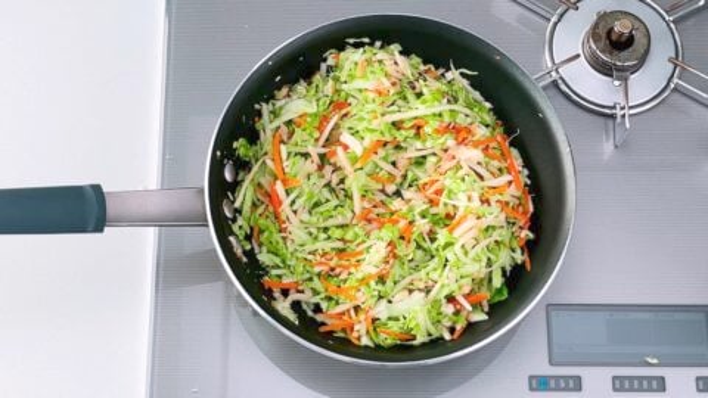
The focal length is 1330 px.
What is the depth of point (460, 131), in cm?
95.8
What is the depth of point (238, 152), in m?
0.955
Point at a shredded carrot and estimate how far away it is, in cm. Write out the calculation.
Pixel: (511, 162)
Edges: (499, 134), (521, 192)
Size in pixels = √((521 - 499)² + (192 - 134)²) = 62 px
Real size ≈ 4.5 cm
Distance from the camera = focal length · real size / size in pixels = 1330 · 4.5 / 62 = 96.5 cm
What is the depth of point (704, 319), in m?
0.975
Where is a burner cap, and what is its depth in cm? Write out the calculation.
Pixel: (617, 43)
Edges: (589, 62), (643, 24)
Size in pixels = √((643 - 589)² + (62 - 24)²) = 66 px
Real size ≈ 5.0 cm
Distance from the camera = focal length · real size / size in pixels = 1330 · 5.0 / 66 = 100.8 cm
